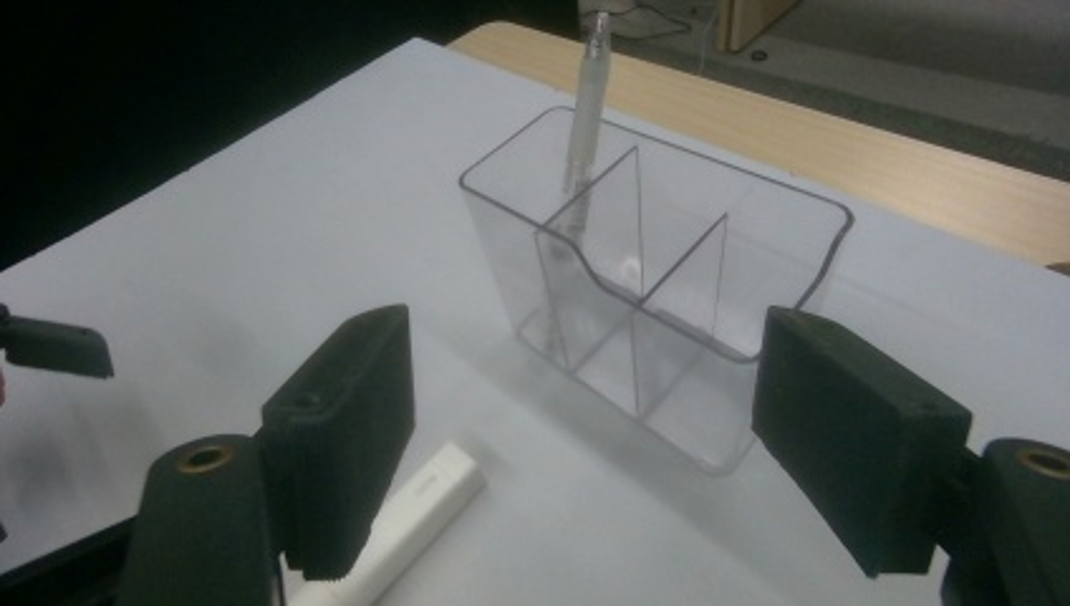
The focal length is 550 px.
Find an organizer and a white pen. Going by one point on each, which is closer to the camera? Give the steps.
Organizer: at (644, 266), depth: about 25.4 cm
White pen: at (596, 54), depth: about 21.2 cm
Compare the depths: 21.2 < 25.4
Closer to the camera: white pen
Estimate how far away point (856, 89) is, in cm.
148.2
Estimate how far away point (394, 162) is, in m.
0.413
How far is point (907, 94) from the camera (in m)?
1.441
